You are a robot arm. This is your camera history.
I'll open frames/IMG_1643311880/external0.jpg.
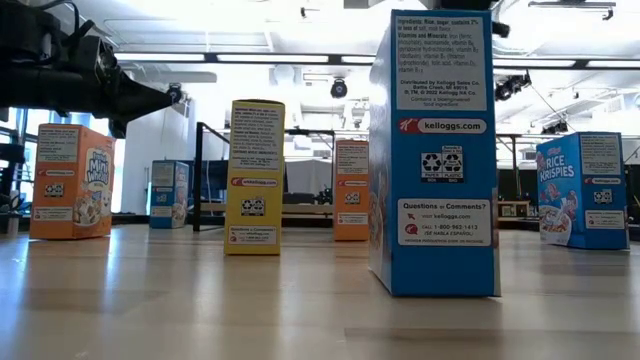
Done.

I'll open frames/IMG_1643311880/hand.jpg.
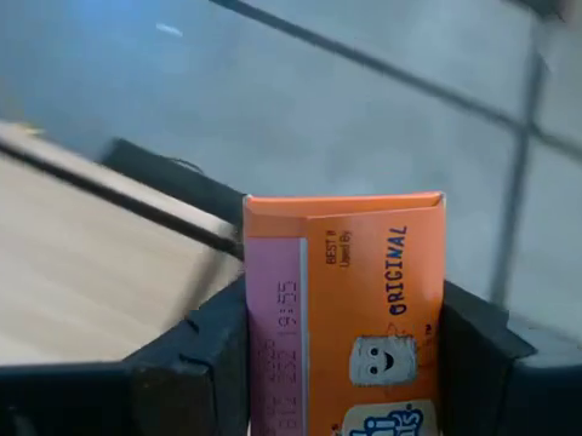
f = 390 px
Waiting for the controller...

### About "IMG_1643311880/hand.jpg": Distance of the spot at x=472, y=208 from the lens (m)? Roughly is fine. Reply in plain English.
Its depth is about 1.5 meters.

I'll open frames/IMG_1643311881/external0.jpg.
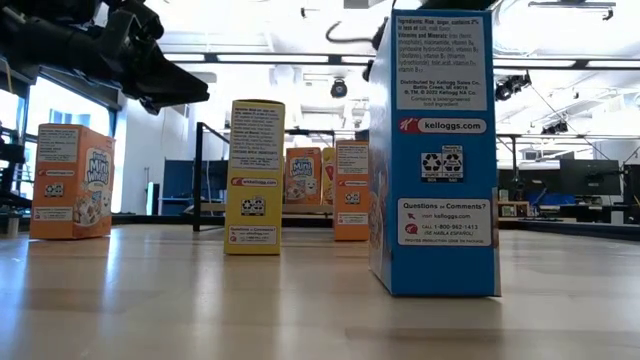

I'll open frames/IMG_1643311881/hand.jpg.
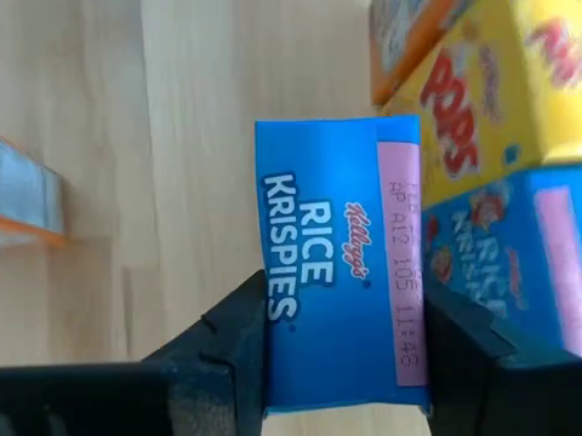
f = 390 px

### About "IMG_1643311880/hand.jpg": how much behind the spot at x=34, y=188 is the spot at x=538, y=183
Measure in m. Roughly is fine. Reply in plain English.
Approximately 1.2 meters.

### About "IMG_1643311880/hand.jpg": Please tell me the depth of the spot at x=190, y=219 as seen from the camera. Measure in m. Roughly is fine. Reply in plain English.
Depth: 0.4 meters.

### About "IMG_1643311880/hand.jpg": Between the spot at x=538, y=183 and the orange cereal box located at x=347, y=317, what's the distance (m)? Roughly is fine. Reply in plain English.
The distance is about 1.8 meters.

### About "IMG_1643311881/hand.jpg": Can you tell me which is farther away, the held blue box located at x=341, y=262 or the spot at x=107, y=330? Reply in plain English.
The spot at x=107, y=330 is further.

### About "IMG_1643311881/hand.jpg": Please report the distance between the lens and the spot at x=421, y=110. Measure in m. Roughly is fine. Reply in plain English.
It's about 0.2 meters away.

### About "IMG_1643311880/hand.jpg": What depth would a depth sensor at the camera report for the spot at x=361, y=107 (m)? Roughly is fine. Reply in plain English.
1.6 meters or so.

